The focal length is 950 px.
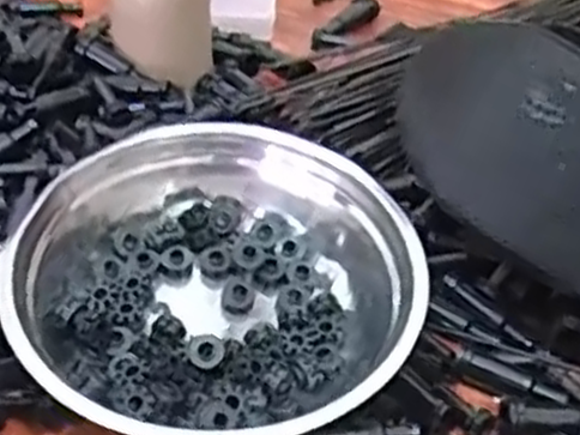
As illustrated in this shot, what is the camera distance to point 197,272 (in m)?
0.571

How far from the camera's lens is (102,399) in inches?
18.83

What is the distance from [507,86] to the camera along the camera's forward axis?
1.802 ft

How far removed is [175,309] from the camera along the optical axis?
55.3 cm

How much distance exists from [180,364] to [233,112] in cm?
27.0

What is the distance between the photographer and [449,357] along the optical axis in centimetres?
54.4

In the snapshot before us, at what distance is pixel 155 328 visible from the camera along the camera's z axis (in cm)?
52.6

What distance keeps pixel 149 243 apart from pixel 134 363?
9.4 cm

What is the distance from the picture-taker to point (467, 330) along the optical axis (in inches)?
22.60

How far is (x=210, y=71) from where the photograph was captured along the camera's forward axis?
2.590 ft

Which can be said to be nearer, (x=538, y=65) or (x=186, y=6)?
(x=538, y=65)

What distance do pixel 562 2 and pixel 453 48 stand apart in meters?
0.417

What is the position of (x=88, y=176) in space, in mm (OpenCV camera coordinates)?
(-117, -24, 549)

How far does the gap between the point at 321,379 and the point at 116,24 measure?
374mm

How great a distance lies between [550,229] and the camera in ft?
1.791

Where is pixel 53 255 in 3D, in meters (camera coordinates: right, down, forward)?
(-0.134, 0.022, 0.535)

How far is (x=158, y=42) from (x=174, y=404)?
14.86 inches

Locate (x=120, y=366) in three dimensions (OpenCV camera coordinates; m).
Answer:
(-0.091, 0.079, 0.505)

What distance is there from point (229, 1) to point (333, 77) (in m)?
0.156

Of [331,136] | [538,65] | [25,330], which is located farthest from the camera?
[331,136]

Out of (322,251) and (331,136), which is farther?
(331,136)

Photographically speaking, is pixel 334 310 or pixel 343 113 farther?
pixel 343 113

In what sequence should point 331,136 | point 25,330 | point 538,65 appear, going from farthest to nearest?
point 331,136 > point 538,65 > point 25,330
